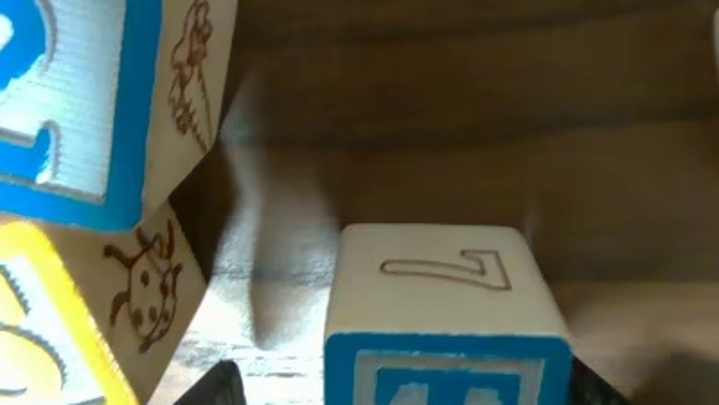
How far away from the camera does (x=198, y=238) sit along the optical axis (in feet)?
0.32

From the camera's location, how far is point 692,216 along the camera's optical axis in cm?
9.4

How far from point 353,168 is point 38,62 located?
4.7 cm

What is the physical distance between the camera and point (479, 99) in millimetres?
88

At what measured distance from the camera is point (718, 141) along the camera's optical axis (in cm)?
8.9

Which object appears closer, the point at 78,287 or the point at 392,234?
the point at 78,287

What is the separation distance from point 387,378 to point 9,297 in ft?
0.15

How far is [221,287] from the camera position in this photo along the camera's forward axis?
102 mm

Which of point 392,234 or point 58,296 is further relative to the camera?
point 392,234

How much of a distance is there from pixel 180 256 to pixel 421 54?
0.05 meters

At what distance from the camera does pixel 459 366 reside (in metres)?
0.07

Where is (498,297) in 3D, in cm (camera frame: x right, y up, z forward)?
(1.8, -1.2, 7.6)

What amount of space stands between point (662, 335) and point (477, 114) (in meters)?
0.05

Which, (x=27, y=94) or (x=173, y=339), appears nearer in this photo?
(x=27, y=94)

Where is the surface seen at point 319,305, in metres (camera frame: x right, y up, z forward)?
(-0.007, -0.018, 0.102)

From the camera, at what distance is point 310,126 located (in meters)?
0.09

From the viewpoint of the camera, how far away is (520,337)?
0.07 meters

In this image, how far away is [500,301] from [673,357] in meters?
0.05

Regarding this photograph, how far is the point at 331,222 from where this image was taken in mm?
96

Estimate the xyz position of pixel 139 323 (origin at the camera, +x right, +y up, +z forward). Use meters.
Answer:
(-0.029, -0.016, 0.078)

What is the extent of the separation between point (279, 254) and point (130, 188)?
0.129ft
